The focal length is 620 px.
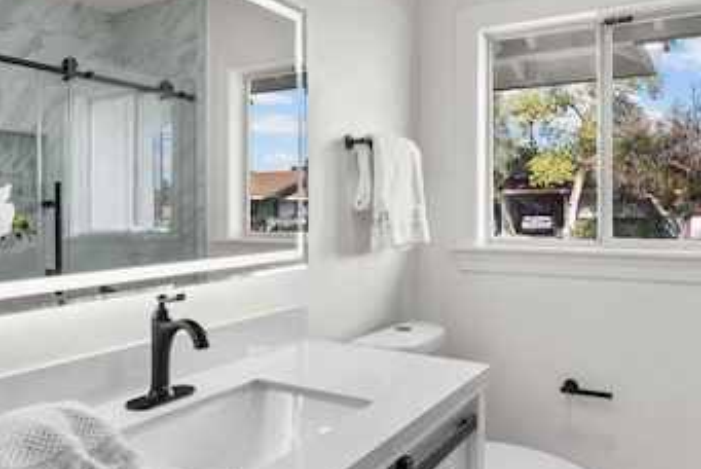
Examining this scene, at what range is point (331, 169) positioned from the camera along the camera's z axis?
2.04 meters

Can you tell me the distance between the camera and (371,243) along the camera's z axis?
7.03 ft

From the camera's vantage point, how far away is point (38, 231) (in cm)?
112

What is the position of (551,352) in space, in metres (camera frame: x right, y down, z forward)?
(0.76, 0.44, 2.38)

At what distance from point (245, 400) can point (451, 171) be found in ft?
4.86

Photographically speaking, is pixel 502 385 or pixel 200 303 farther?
pixel 502 385

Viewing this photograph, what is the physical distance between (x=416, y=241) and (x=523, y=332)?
563 mm

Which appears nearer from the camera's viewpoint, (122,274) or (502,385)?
(122,274)

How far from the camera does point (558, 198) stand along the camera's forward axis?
2500mm

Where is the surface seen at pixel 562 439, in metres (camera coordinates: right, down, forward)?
(0.79, 0.76, 2.38)

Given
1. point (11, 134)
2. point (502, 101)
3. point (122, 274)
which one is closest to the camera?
point (11, 134)

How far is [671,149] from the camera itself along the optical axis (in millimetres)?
2296

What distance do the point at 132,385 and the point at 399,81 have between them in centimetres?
165

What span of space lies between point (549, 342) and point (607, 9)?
49.2 inches

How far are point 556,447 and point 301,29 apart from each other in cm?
177

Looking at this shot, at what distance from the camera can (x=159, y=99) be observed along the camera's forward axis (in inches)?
53.9

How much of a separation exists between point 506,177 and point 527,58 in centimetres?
49

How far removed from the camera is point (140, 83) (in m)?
1.32

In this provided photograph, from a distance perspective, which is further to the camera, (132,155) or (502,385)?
(502,385)

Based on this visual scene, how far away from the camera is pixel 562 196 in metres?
2.49

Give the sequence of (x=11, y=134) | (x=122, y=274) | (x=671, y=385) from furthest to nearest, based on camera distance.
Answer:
1. (x=671, y=385)
2. (x=122, y=274)
3. (x=11, y=134)

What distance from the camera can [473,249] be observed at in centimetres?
250

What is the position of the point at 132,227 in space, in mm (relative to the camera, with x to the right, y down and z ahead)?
(-462, -16, 1314)
